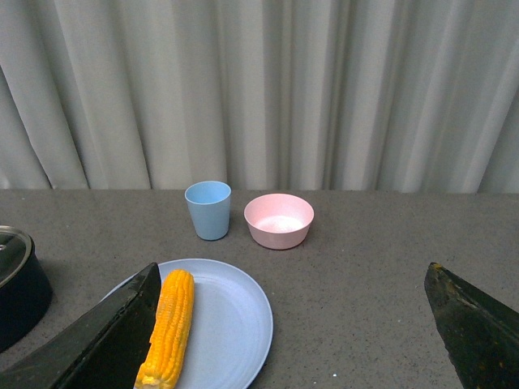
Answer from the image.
### how far ahead of the gripper tips is the cob at [159, 372] along its axis
Use inches. Digits only.
4.3

### How far do I need to slide sideways to line up with the cob at [159, 372]? Use inches. Digits only. Count right as positive.
-4.2

